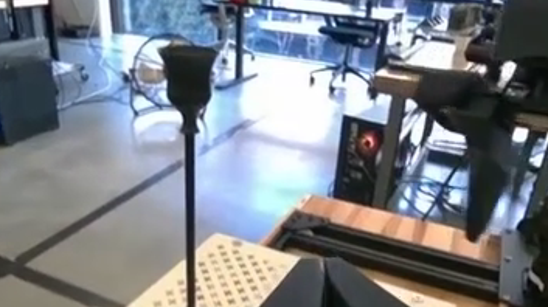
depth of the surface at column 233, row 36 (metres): 5.0
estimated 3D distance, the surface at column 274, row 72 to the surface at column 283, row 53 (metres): 0.2
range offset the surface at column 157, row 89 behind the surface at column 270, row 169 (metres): 0.9
